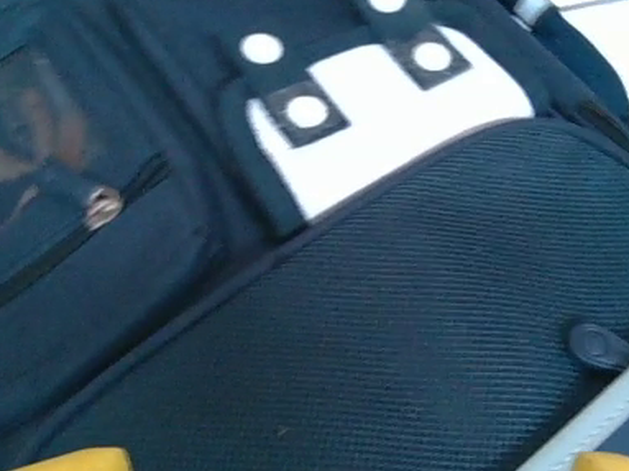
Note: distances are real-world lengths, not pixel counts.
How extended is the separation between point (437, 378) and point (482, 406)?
1.5 cm

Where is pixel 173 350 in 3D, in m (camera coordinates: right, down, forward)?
(-0.044, 0.036, 0.206)

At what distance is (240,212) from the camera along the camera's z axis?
246 mm

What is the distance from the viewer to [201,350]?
20.4 cm

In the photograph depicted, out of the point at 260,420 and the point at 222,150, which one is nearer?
the point at 260,420

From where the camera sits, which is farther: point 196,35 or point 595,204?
point 196,35

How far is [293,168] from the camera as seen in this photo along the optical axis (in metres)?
0.234

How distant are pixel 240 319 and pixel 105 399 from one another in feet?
0.156

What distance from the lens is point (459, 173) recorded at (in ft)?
0.743

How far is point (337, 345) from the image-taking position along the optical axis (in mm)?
202

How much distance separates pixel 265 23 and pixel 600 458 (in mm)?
236

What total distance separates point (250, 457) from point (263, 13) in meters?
0.185

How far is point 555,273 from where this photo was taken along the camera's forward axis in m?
0.209

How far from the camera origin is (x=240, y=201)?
24.7 cm

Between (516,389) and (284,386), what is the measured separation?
7.0cm

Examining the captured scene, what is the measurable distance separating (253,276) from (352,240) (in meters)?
0.035

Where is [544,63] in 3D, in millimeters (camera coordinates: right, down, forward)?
(95, -72, 266)

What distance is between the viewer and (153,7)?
0.288 m

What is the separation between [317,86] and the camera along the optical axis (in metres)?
0.254

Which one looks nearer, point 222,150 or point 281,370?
point 281,370

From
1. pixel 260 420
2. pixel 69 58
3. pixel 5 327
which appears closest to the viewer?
pixel 260 420

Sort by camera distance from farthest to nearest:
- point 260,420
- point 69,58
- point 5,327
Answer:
point 69,58 > point 5,327 > point 260,420

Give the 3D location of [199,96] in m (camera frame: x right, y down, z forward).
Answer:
(-0.046, -0.056, 0.263)
